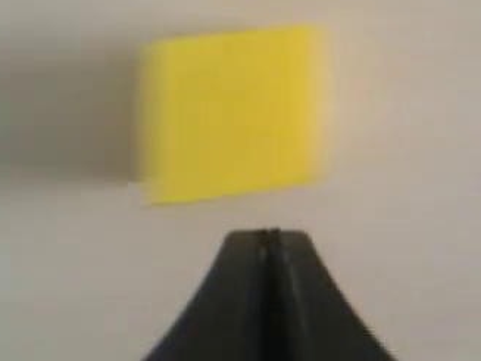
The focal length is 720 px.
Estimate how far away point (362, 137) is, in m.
0.322
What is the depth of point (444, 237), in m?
0.323
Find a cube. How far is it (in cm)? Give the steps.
Position in the image: (228, 99)
Opposite edges: (224, 33), (237, 191)
Span in pixels = √((237 − 224)² + (191 − 33)²) = 159 px
Actual span ≈ 5.7 cm
Depth = focal length × actual span / span in pixels = 720 × 5.7 / 159 = 25.8 cm
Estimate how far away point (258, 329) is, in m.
0.088
